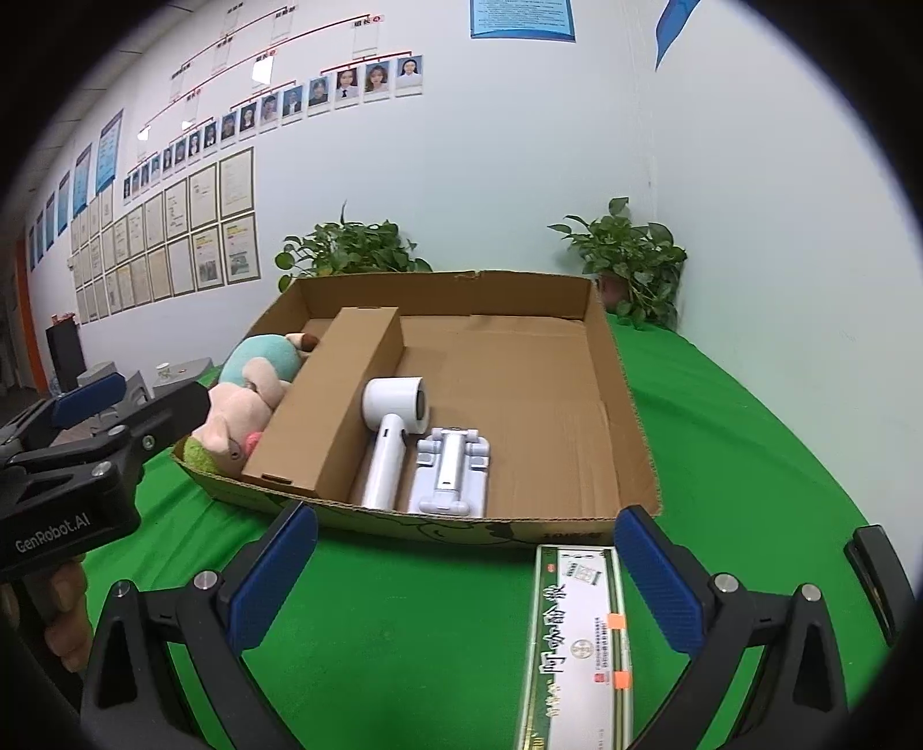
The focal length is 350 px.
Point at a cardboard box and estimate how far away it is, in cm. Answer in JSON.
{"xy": [514, 357], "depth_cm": 44.5}
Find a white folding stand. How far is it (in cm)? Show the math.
Position in the image: (450, 480)
Endpoints: (416, 469), (487, 474)
Span in pixels = √((487 - 416)² + (474 - 469)²) = 71 px
Actual span ≈ 6.5 cm
Depth = focal length · actual span / span in pixels = 350 · 6.5 / 71 = 32.0 cm
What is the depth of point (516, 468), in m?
0.331
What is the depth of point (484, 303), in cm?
50.1
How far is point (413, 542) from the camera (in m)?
0.285
